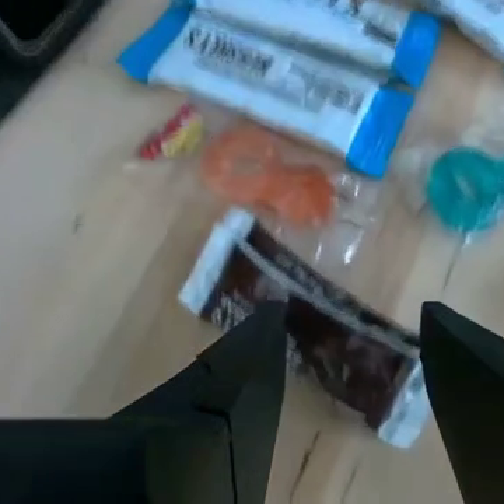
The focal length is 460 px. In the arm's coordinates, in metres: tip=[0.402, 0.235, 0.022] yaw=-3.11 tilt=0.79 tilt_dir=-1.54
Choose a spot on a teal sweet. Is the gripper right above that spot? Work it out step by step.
Teal sweet: at (485, 179)
Going straight down, the gripper lands at: (364, 335)
Gap right in the picture ≈ 0.039 m
Gap up in the picture ≈ 0.048 m
Picture right, in the arm's axes = (cos(yaw), sin(yaw)) = (cos(-3.11), sin(-3.11)) = (-1.000, -0.032)
Picture up, in the arm's axes = (-sin(yaw), cos(yaw)) = (0.032, -1.000)
Move = gap right × picture right + gap up × picture up = 0.039 × (-1.000, -0.032) + 0.048 × (0.032, -1.000) = (-0.037, -0.049) m
Target = tip + move = (0.402, 0.235) + (-0.037, -0.049) = (0.365, 0.186) m
Distance to move = √((-0.037)² + (-0.049)²) = 0.061 m
Lined up (within 0.02 m)? 0.061 ≥ 0.02, so no
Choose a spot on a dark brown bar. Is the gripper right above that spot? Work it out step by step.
Dark brown bar: at (311, 336)
Going straight down, the gripper lands at: (364, 335)
Gap right in the picture ≈ -0.013 m
Gap up in the picture ≈ -0.001 m
Picture right, in the arm's axes = (cos(yaw), sin(yaw)) = (cos(-3.11), sin(-3.11)) = (-1.000, -0.032)
Picture up, in the arm's axes = (-sin(yaw), cos(yaw)) = (0.032, -1.000)
Move = gap right × picture right + gap up × picture up = -0.013 × (-1.000, -0.032) + (-0.001) × (0.032, -1.000) = (0.013, 0.001) m
Target = tip + move = (0.402, 0.235) + (0.013, 0.001) = (0.415, 0.236) m
Distance to move = √(0.013² + 0.001²) = 0.013 m
Lined up (within 0.02 m)? 0.013 < 0.02, so yes
